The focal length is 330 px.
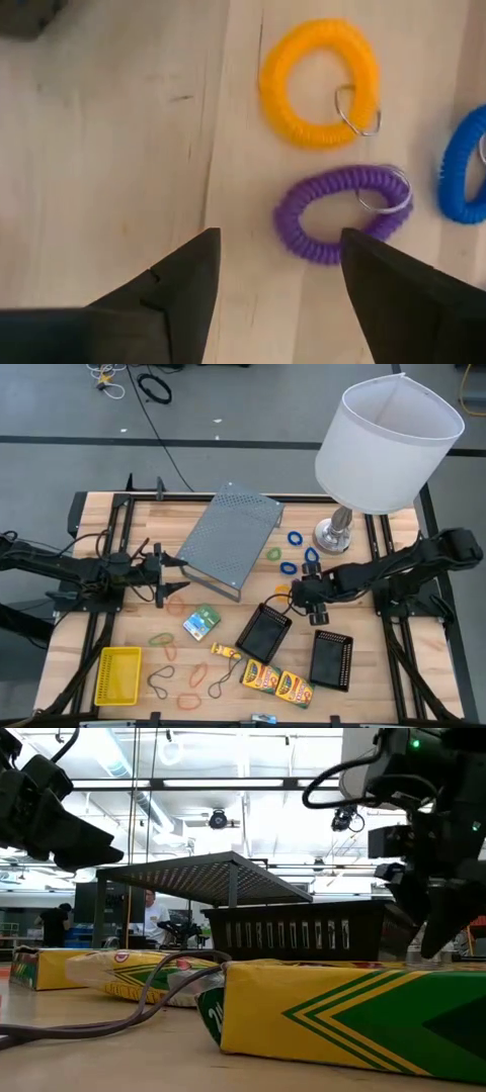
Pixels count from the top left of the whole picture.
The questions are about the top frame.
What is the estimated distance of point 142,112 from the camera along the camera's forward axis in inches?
4.87

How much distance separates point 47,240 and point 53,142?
36 mm

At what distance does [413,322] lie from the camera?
6.6cm

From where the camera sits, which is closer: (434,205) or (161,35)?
(161,35)

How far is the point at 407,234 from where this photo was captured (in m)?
0.150

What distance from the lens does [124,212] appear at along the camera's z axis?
4.94 inches

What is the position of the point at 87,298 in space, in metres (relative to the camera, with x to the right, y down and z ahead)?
(-0.059, 0.044, 0.126)

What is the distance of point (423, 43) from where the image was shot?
14.4 cm

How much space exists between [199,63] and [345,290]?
0.115 meters

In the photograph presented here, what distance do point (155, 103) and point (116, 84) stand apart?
15 mm

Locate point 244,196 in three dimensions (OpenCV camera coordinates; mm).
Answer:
(1, 6, 134)

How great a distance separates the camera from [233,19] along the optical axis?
0.416ft

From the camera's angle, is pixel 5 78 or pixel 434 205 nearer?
pixel 5 78

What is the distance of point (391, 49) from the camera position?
0.462 feet

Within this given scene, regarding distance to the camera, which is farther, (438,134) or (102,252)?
(438,134)

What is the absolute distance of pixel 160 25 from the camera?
0.122m

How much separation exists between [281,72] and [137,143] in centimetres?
6.2
